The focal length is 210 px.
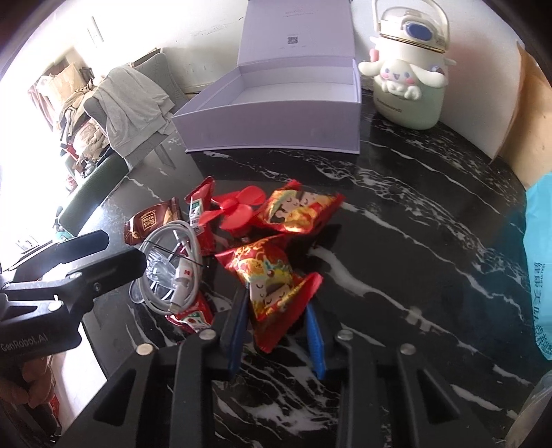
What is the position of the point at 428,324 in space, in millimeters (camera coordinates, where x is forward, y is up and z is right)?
(107, -58, 104)

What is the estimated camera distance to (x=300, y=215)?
0.14 meters

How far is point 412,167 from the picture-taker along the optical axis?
0.18 metres

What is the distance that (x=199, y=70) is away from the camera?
724 mm

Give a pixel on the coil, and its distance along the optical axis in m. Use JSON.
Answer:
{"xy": [173, 265], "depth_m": 0.155}

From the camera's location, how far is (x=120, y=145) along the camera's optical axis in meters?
0.64

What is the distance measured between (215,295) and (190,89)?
116.6 centimetres

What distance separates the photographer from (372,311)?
122 mm

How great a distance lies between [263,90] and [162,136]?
0.67m

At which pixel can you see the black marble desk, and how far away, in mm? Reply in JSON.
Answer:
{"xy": [431, 248], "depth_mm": 132}

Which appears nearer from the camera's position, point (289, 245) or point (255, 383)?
point (255, 383)

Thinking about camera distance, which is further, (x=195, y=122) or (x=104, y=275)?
(x=195, y=122)

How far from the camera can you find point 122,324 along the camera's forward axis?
15.0 centimetres

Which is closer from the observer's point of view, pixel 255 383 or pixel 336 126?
pixel 255 383

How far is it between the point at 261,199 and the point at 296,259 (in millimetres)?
51

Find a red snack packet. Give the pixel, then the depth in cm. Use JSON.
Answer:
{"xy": [273, 283], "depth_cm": 11.3}

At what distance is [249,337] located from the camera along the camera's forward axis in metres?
0.13

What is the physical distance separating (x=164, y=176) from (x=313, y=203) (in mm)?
210

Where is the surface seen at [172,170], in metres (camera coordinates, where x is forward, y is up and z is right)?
(0.248, 0.090, -0.135)

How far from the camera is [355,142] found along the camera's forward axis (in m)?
0.19
